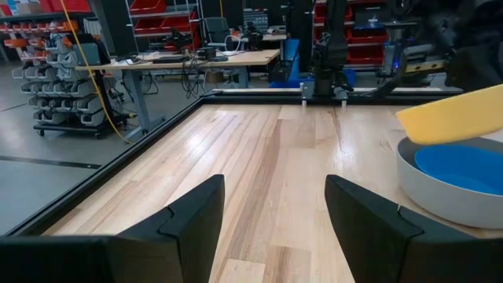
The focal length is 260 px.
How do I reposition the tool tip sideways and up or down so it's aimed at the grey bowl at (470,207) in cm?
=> I'd say 22.3 cm right and 10.2 cm down.
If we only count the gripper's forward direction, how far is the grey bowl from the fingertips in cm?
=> Roughly 13.6 cm.
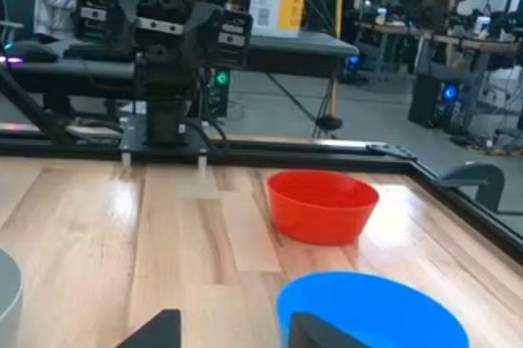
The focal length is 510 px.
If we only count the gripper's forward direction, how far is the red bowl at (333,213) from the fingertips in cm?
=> Roughly 38.7 cm.
